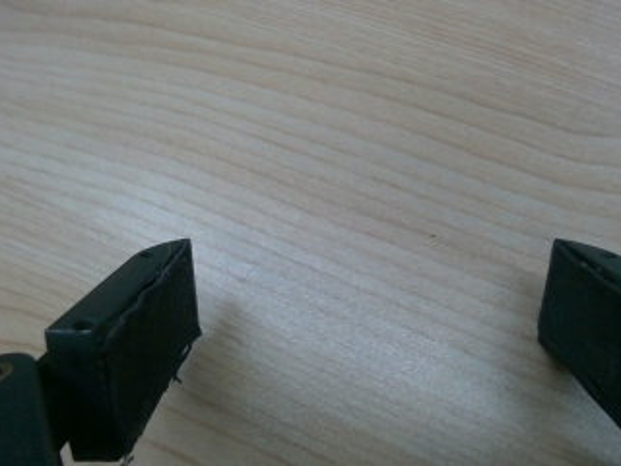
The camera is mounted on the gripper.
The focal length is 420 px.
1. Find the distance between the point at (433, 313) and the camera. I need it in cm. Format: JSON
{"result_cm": 10.4}
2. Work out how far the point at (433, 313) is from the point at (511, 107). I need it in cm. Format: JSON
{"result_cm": 7.0}
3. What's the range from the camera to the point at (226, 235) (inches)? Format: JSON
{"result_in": 4.7}
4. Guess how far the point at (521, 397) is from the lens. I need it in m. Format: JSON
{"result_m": 0.095}
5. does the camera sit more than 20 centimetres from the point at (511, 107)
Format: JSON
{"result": false}
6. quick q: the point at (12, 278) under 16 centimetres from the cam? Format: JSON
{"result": true}
